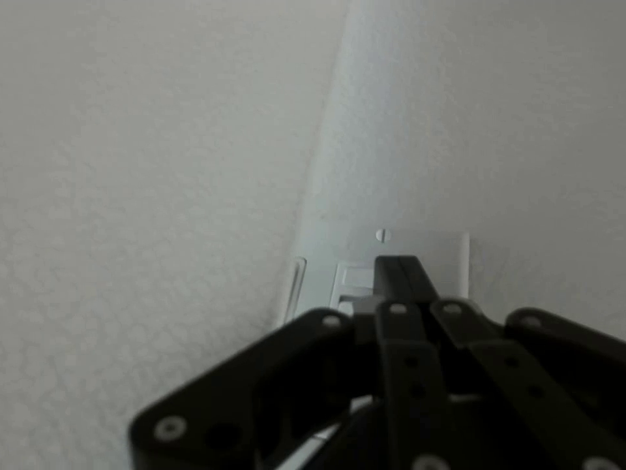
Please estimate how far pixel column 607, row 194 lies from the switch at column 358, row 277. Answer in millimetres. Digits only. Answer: 108
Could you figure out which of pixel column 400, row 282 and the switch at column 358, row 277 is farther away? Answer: switch at column 358, row 277
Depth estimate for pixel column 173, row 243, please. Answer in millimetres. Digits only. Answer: 225
